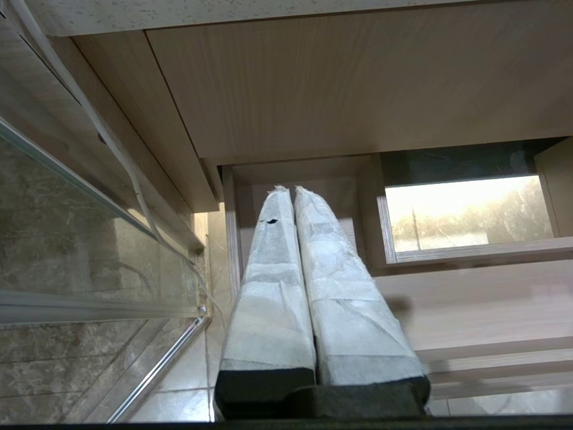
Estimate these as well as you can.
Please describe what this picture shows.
A gripper with two fingers wrapped in whitish material reaches over pale wooden furniture with open compartments, beside a glass panel and a light-coloured cable.
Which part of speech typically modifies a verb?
An adverb.
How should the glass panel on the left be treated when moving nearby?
Gently, avoiding any knocks.
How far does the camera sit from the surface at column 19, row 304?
approximately 25.7cm
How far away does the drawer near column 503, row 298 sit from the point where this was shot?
approximately 78.1cm
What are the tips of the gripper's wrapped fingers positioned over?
The tips of the wrapped fingers are over an open wooden compartment.
